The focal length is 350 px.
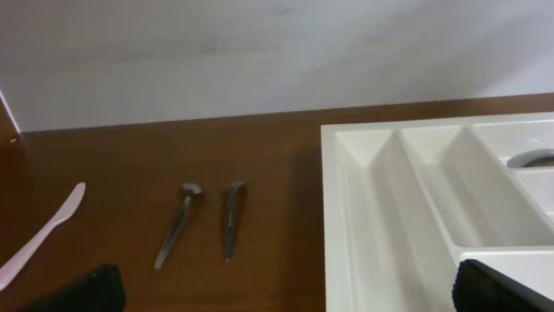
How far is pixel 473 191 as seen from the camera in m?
0.366

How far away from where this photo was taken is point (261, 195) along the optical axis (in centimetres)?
41.3

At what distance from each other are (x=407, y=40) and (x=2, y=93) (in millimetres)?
712

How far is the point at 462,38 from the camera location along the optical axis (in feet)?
1.807

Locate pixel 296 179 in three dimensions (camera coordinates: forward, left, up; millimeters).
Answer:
(435, -24, -29)

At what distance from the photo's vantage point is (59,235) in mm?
390

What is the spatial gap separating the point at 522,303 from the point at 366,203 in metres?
0.319

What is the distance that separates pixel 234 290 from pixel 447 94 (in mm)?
499

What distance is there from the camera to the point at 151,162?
20.33 inches

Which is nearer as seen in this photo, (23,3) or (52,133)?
(23,3)

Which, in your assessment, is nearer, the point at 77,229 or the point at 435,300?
the point at 435,300

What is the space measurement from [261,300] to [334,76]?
41.3 centimetres

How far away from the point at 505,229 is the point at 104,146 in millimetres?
568

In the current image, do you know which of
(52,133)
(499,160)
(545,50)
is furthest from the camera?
(52,133)

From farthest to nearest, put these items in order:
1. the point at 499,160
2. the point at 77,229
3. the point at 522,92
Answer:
the point at 522,92
the point at 77,229
the point at 499,160

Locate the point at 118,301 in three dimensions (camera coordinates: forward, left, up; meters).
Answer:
(0.096, 0.043, -0.039)

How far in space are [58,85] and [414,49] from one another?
61.4 centimetres

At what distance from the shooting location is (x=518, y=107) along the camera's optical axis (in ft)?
1.792

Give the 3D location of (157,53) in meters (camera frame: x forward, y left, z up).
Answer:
(0.592, 0.199, 0.171)

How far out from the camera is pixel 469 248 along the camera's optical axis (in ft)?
0.800

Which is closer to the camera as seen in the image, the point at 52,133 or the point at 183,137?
the point at 183,137

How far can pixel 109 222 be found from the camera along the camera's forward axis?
0.401m

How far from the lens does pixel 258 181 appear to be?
44.0 centimetres
